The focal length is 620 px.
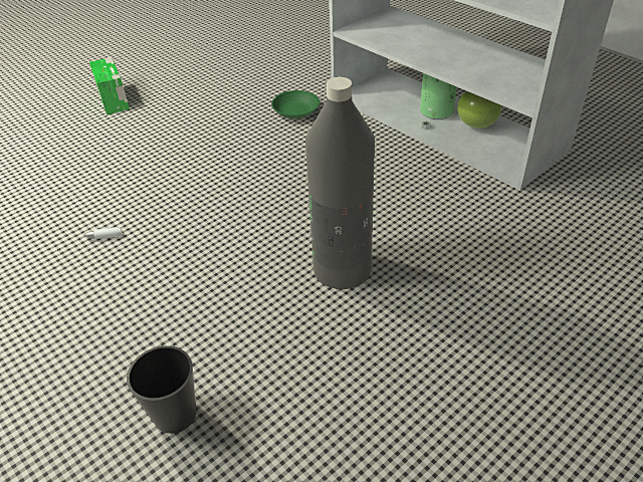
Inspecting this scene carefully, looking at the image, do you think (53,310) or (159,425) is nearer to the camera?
(159,425)

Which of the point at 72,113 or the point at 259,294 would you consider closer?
the point at 259,294

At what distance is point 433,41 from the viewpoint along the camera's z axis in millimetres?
1157

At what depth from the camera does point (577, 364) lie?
801 mm

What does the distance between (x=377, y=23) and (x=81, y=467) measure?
939 millimetres

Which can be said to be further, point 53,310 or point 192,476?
point 53,310

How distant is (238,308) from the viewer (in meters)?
0.890

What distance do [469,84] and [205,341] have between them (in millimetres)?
600

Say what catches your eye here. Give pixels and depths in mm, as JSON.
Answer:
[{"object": "plug", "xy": [104, 233], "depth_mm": 1001}, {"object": "bowl", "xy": [295, 103], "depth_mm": 1289}, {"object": "bottle", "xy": [341, 190], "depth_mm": 784}, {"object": "box", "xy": [110, 85], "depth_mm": 1255}]

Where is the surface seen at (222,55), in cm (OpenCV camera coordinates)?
(-23.4, -43.9, 146.9)

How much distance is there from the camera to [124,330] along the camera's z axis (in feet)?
2.848

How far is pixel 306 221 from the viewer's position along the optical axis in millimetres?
1024

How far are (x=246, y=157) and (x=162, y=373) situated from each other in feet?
1.709

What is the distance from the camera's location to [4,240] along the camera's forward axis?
40.01 inches

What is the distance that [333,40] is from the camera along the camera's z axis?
3.984 ft

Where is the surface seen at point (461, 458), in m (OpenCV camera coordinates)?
(0.161, 0.250, 0.713)

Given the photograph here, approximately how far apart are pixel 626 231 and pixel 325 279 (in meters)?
0.486

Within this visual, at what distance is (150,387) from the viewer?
75.0 centimetres
